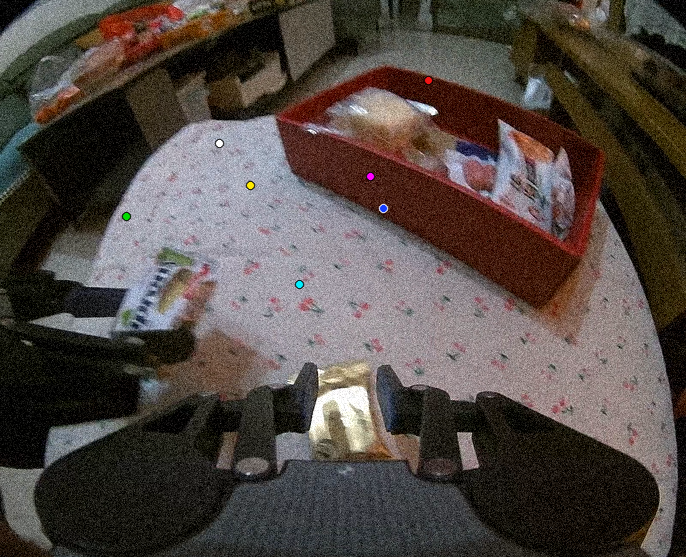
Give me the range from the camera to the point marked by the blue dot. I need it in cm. Approx. 27.0 cm
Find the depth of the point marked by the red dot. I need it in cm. Approx. 31.1 cm
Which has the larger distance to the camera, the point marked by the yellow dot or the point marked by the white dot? The point marked by the white dot
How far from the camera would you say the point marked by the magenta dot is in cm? Approx. 24.8 cm
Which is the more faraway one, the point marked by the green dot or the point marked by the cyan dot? The point marked by the green dot
